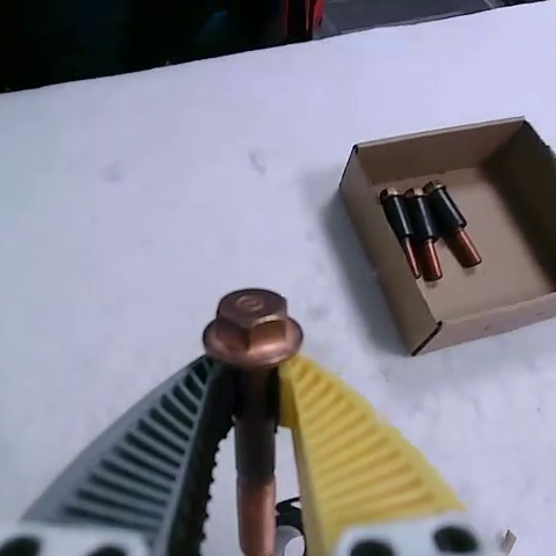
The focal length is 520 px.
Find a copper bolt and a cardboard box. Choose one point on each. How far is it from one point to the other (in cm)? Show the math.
Copper bolt: pixel (251, 336), depth ≈ 11.4 cm
Cardboard box: pixel (550, 263), depth ≈ 41.0 cm
Offset in the image plane ≈ 21.8 cm
Depth offset = 41.0 − 11.4 = 29.6 cm
Total distance = √(offset in the image plane² + depth offset²) = √(21.8² + 29.6²) = 36.8 cm
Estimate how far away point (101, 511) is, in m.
0.081
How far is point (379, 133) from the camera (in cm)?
45.9
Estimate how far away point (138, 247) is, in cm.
37.2
